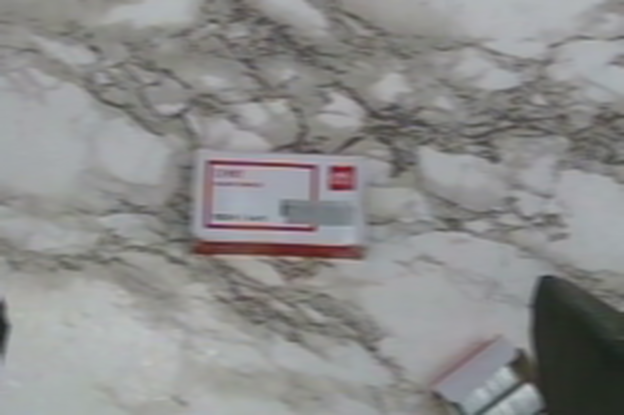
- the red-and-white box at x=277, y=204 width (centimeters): 3.9
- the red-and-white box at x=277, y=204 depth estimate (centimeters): 35.9
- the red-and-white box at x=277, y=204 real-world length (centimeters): 6.6
